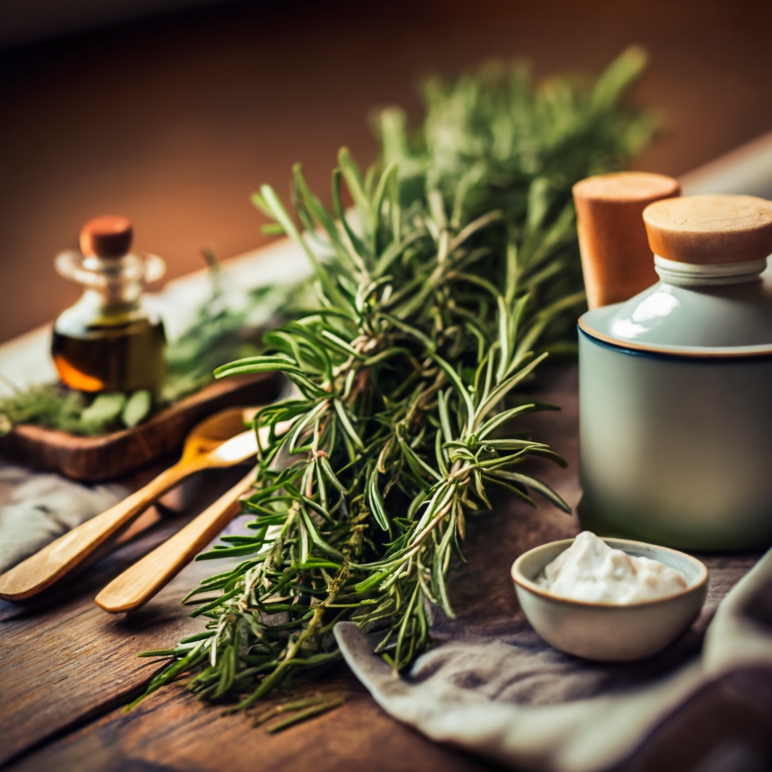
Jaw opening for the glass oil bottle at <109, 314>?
0.049 metres

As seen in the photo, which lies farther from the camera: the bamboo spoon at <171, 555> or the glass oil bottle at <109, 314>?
the glass oil bottle

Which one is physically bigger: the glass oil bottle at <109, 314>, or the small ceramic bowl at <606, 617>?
the glass oil bottle

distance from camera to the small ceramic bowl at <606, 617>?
0.386 metres

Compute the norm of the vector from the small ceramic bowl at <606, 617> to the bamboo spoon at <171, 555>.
0.175 metres

